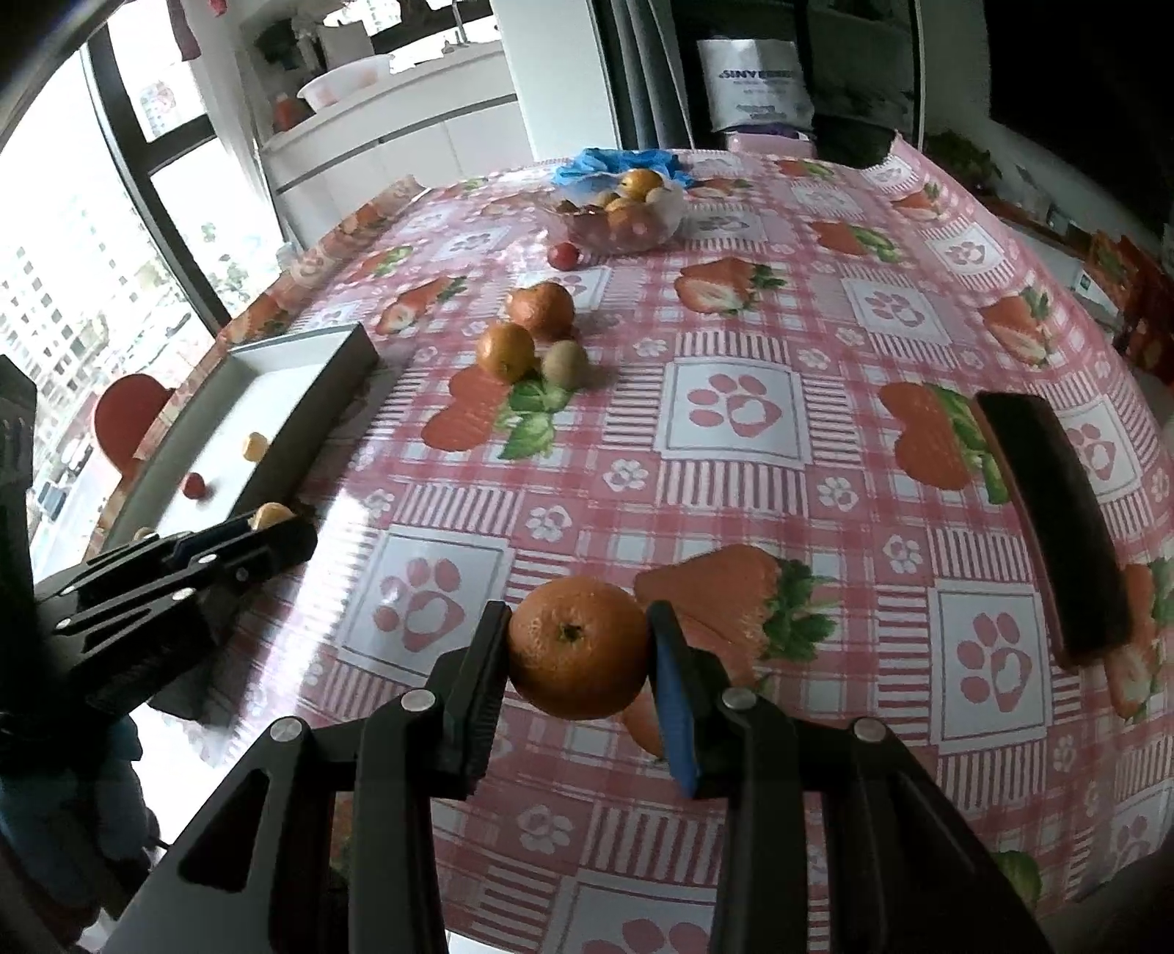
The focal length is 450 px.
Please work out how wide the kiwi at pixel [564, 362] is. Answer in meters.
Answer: 0.025 metres.
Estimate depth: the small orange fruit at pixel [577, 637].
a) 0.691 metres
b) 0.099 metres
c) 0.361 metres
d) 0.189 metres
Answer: b
